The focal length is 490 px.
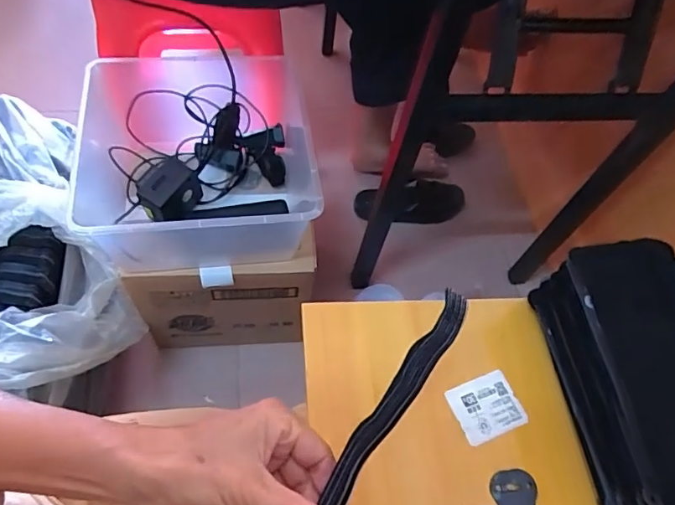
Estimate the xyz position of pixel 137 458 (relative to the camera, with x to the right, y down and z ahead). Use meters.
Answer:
(-0.105, 0.108, 0.252)

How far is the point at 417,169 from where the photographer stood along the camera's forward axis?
117.2 cm

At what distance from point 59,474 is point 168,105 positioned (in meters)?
0.607

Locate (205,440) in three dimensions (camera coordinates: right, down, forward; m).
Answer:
(-0.072, 0.102, 0.262)

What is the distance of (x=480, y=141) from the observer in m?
1.266

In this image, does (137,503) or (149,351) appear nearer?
(137,503)

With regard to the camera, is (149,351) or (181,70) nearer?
(181,70)

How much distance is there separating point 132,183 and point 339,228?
26.33 inches

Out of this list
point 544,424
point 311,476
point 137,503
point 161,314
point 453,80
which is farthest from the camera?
point 161,314

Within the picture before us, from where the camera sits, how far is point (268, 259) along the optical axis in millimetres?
718

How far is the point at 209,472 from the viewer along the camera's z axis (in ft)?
0.820

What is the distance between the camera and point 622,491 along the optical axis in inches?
14.63

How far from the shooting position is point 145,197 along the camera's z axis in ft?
2.227

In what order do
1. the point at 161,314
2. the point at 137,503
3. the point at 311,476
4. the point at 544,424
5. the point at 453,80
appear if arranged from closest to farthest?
the point at 137,503, the point at 311,476, the point at 544,424, the point at 453,80, the point at 161,314

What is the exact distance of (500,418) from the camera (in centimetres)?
42.2

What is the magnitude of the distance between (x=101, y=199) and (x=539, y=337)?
2.244 feet

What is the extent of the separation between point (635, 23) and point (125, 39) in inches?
29.99

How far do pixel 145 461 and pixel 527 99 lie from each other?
606 millimetres

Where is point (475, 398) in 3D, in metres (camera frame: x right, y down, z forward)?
(0.119, 0.127, 0.429)

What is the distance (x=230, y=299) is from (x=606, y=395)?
54.4 cm

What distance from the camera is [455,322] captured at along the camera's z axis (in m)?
0.316

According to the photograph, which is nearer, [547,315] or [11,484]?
[11,484]

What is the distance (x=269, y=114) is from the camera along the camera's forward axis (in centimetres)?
80.1
